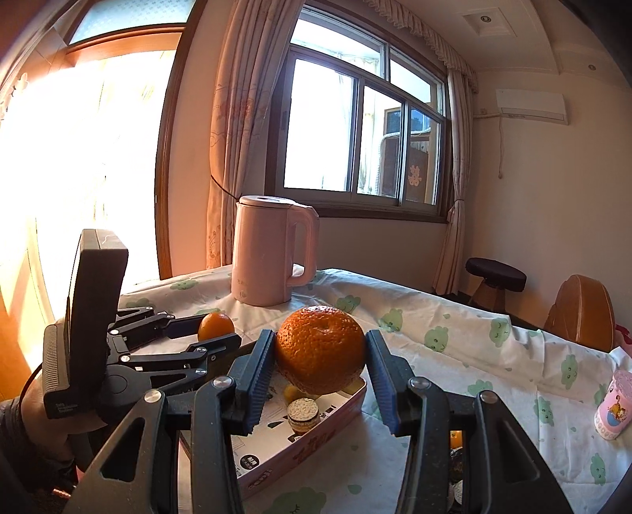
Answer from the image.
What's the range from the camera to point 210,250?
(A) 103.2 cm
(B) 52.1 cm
(A)
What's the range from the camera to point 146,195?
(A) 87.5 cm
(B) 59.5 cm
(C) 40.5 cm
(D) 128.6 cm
(A)
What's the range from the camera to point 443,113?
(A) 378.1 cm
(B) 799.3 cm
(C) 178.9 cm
(C)
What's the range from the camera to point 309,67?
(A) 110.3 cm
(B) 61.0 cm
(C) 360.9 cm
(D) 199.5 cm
(A)
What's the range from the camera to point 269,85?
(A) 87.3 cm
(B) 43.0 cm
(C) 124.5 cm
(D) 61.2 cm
(A)
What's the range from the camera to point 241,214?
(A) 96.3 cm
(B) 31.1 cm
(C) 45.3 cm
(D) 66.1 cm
(C)
